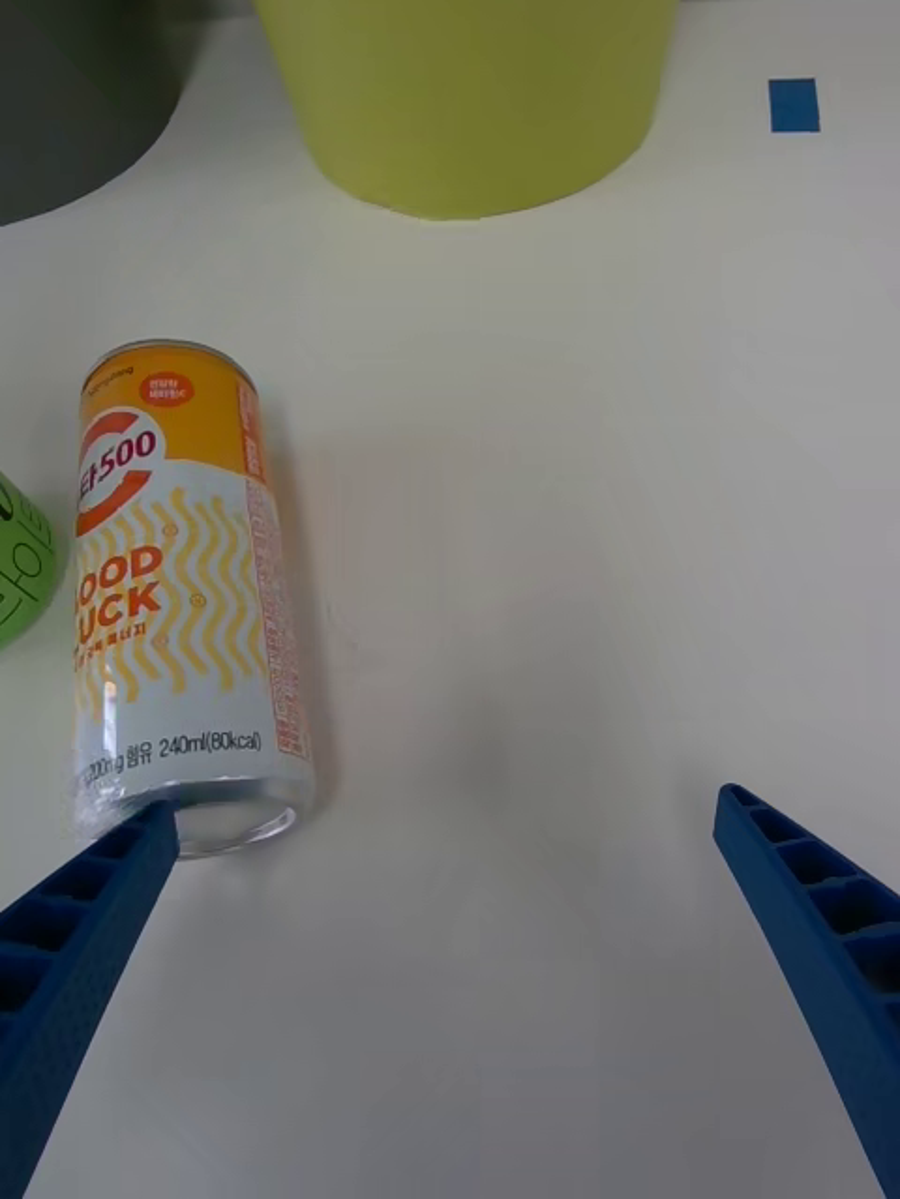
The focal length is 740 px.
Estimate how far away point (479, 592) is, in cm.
21.8
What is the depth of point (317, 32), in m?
0.248
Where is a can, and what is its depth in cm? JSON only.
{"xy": [186, 647], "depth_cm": 16.0}
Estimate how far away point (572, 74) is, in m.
0.252
